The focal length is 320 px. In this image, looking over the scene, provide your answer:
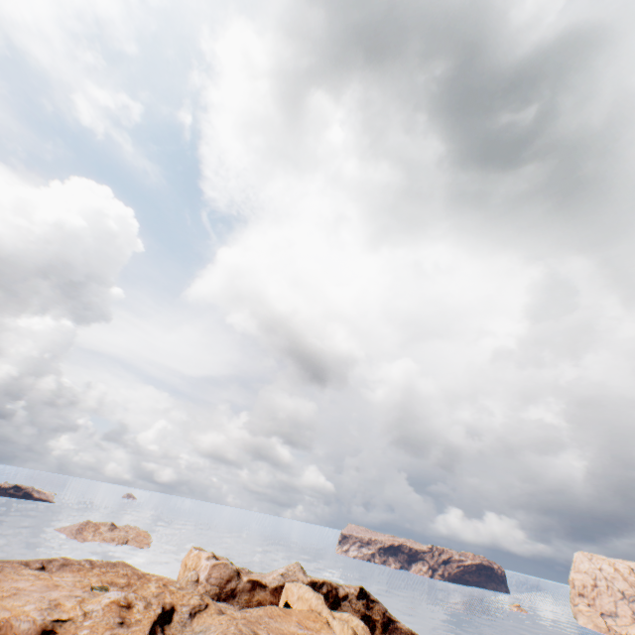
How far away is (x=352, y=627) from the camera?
47812 millimetres

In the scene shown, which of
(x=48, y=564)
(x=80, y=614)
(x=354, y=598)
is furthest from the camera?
(x=354, y=598)

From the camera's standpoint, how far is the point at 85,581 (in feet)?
123

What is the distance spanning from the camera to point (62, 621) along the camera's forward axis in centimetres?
2759

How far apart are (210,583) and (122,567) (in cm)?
1561

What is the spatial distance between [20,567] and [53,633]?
19.7 meters

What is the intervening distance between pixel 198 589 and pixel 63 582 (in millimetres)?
25077

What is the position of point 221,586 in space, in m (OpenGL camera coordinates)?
(-16.31, -45.90, -54.09)

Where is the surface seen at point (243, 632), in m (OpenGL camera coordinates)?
(-6.69, -28.49, -28.72)

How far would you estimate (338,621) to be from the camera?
4844 centimetres

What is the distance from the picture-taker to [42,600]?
2898 centimetres

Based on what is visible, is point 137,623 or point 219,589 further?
point 219,589

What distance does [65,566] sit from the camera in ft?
153

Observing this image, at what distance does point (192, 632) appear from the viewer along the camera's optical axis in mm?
32438

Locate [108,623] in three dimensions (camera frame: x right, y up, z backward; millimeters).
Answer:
(-18275, -26783, -27781)

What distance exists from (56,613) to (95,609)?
3.21 m

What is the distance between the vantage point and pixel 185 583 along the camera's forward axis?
5356 centimetres

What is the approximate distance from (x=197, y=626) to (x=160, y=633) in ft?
16.5

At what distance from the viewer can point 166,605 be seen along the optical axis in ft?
111

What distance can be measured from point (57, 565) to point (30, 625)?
1103 inches

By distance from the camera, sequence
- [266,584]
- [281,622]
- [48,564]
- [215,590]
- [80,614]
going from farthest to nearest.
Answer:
[266,584] → [215,590] → [48,564] → [281,622] → [80,614]

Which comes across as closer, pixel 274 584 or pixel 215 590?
pixel 215 590
